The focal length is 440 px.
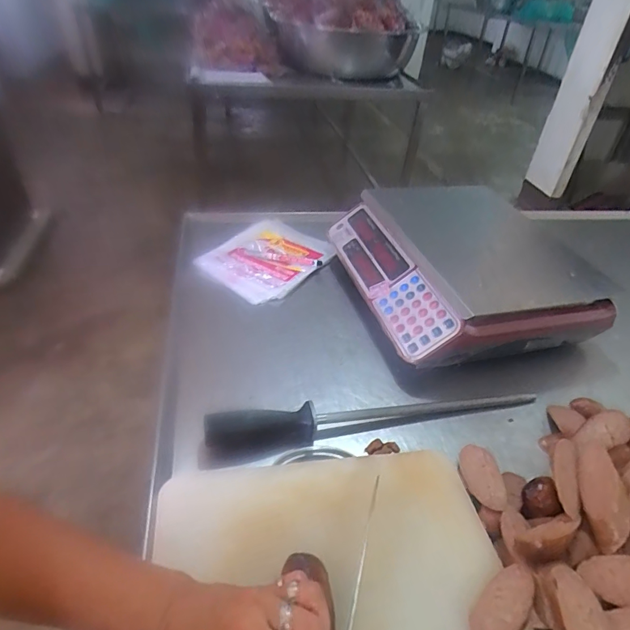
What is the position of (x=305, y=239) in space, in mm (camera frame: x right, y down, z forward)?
(-18, -151, 876)

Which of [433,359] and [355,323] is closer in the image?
[433,359]

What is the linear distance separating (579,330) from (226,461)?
519 mm

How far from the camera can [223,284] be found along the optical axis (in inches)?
28.46

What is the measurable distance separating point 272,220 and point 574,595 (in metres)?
0.747

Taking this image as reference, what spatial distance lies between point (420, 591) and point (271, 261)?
1.755 feet

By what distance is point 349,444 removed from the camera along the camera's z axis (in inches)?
20.01

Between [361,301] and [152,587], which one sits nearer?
[152,587]

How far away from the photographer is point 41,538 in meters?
0.296

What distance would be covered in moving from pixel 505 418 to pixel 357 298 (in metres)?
0.283

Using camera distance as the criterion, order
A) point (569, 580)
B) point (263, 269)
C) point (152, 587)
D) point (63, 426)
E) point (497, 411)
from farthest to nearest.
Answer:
point (63, 426) > point (263, 269) > point (497, 411) > point (569, 580) > point (152, 587)

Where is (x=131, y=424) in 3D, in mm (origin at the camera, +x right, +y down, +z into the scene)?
(-618, 367, 1497)

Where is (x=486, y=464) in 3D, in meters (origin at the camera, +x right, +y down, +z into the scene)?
(0.179, 0.156, 0.459)

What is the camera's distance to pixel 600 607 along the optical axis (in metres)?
0.341

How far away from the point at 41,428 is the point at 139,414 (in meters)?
0.321

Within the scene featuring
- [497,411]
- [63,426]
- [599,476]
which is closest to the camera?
[599,476]

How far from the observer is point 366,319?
68.4cm

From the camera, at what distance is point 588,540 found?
39.1cm

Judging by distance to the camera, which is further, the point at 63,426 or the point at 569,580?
the point at 63,426

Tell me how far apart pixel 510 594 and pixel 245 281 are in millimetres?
539

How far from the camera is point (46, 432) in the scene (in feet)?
4.846

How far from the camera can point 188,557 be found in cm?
37.7

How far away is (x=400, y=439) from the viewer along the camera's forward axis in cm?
52.2
